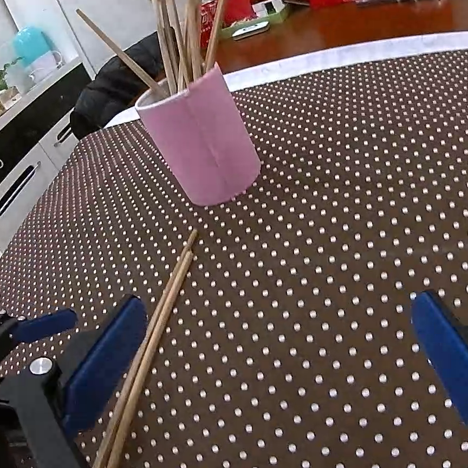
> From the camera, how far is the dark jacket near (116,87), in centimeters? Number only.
77.4
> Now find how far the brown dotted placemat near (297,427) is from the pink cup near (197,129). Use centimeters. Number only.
21.8
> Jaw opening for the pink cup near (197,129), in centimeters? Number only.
7.6
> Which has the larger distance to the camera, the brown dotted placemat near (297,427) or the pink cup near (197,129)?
pink cup
